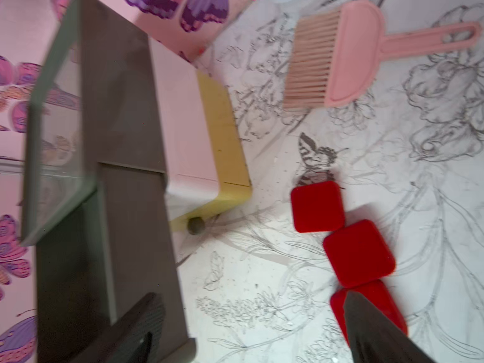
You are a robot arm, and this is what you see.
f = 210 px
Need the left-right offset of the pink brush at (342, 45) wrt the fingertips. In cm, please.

right by 10.8 centimetres

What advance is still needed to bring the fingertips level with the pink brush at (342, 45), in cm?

24.3 centimetres

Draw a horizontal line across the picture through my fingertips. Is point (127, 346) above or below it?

below

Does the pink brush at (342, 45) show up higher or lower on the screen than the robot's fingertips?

higher

